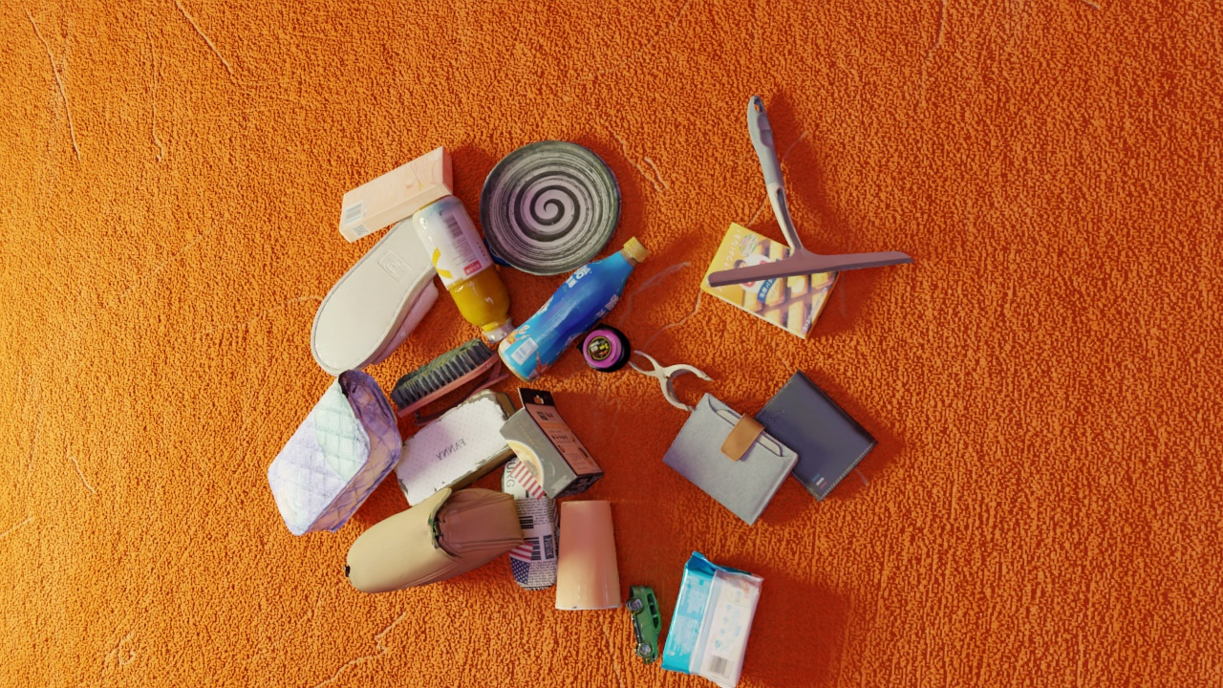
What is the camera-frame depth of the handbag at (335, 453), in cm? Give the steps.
Edge pixels: (386, 397), (284, 520)
Physical span parallel to the image plane ~ 20.1 cm
Span in the image = sqrt((386 - 284)**2 + (520 - 397)**2) = 160 px
Focal length ~ 880 px
Depth = focal length * physical span / span in the image = 880 * 20.1 / 160 = 110.5 cm
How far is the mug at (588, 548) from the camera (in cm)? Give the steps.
Edge pixels: (588, 500), (588, 610)
Physical span parallel to the image plane ~ 13.0 cm
Span in the image = 610 - 500 = 110 px
Depth = focal length * physical span / span in the image = 880 * 13.0 / 110 = 104.0 cm
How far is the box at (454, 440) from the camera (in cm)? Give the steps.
Edge pixels: (397, 478), (515, 409)
Physical span parallel to the image plane ~ 17.2 cm
Span in the image = sqrt((515 - 397)**2 + (478 - 409)**2) = 137 px
Depth = focal length * physical span / span in the image = 880 * 17.2 / 137 = 110.5 cm
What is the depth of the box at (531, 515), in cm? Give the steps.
Edge pixels: (518, 458), (533, 590)
Physical span parallel to the image plane ~ 16.3 cm
Span in the image = sqrt((533 - 518)**2 + (590 - 458)**2) = 133 px
Depth = focal length * physical span / span in the image = 880 * 16.3 / 133 = 107.8 cm
